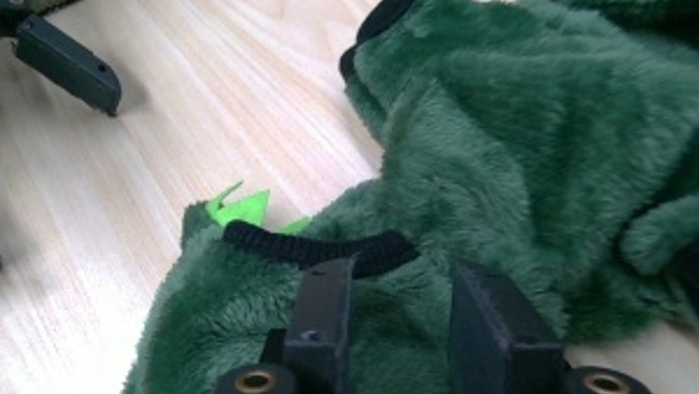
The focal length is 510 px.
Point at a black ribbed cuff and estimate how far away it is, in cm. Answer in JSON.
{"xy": [318, 245], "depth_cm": 11.1}
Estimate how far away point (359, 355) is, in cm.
11.3
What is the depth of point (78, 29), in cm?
25.1
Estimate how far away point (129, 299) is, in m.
0.176
